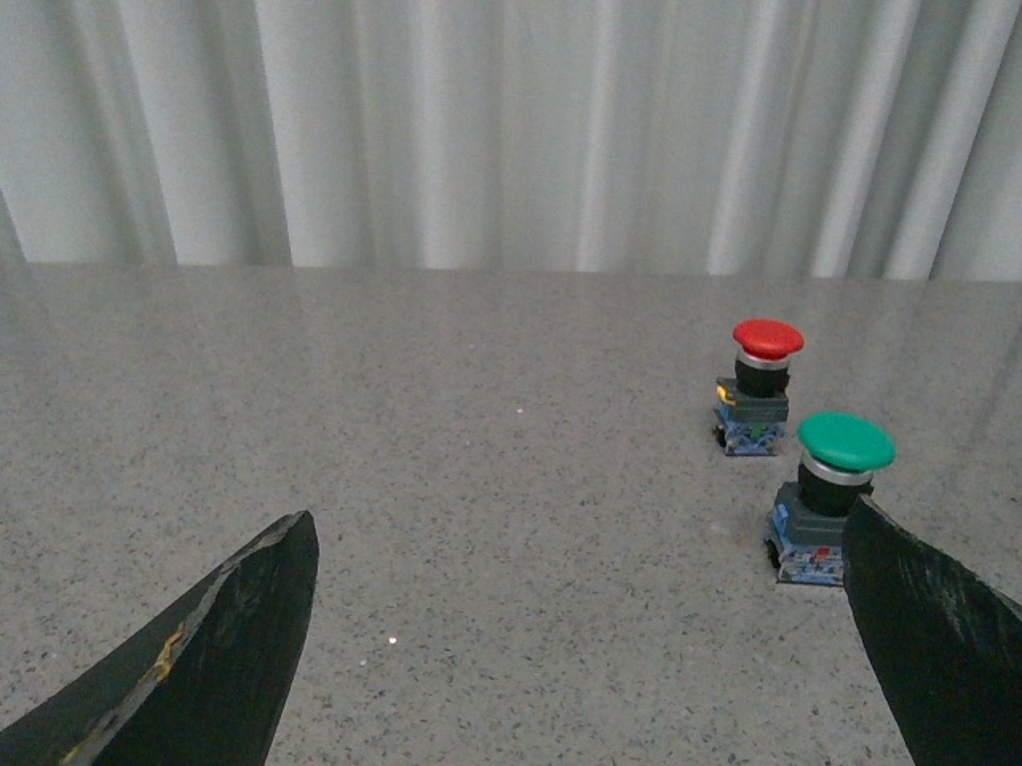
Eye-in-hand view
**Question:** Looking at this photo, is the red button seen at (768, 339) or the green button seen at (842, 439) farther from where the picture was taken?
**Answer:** The red button.

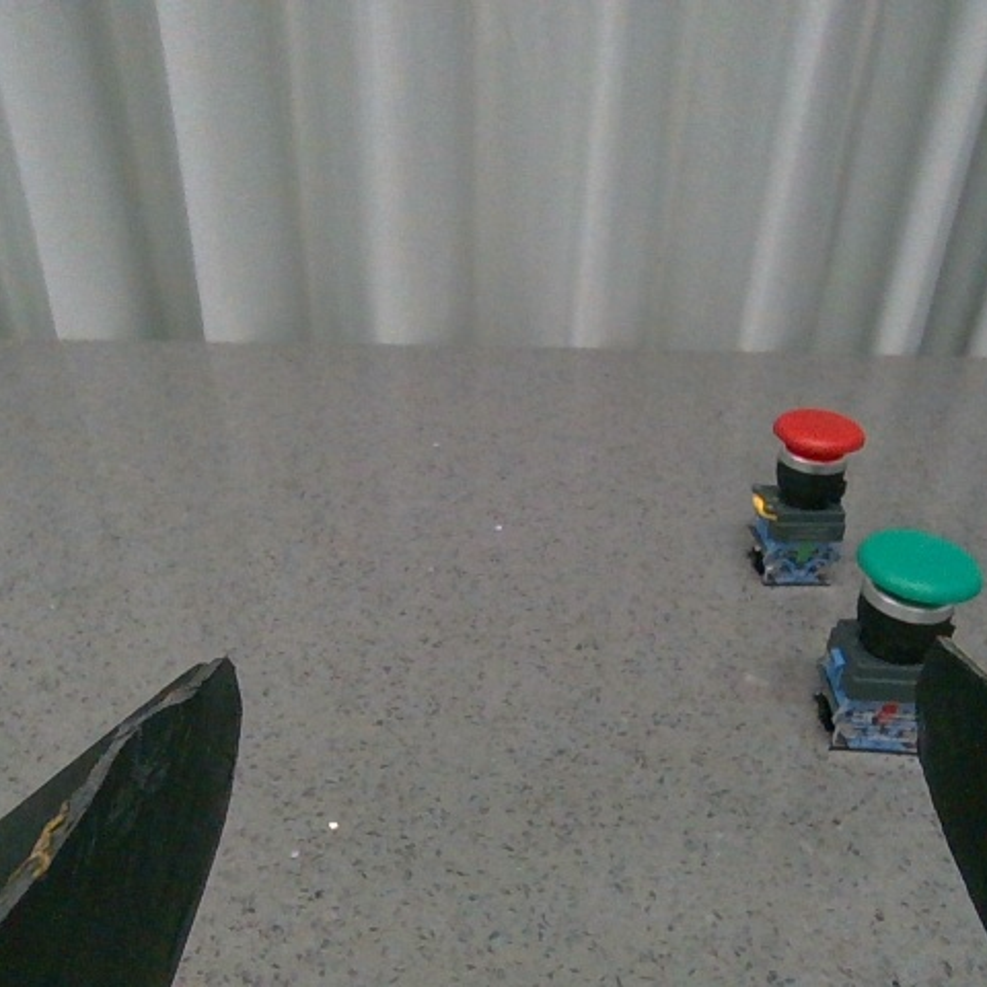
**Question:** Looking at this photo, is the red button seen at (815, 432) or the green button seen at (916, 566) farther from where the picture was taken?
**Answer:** The red button.

